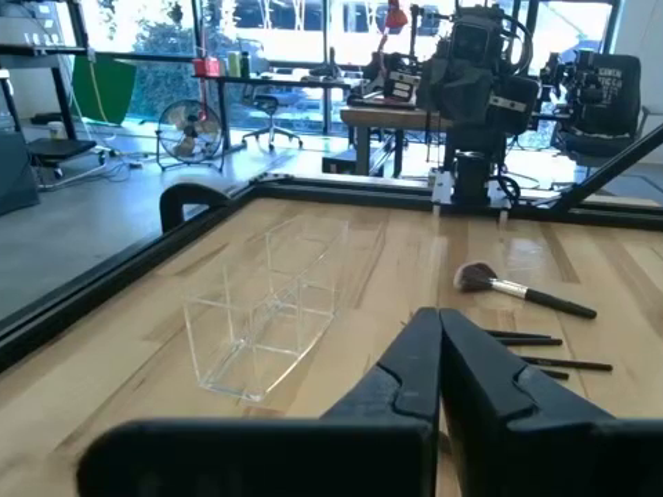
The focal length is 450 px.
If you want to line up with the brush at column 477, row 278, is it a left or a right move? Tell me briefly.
right
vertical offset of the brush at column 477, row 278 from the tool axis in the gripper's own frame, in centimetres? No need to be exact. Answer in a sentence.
Move 14 cm down.
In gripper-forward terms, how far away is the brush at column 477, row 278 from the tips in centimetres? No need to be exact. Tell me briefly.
Close to 36 cm.
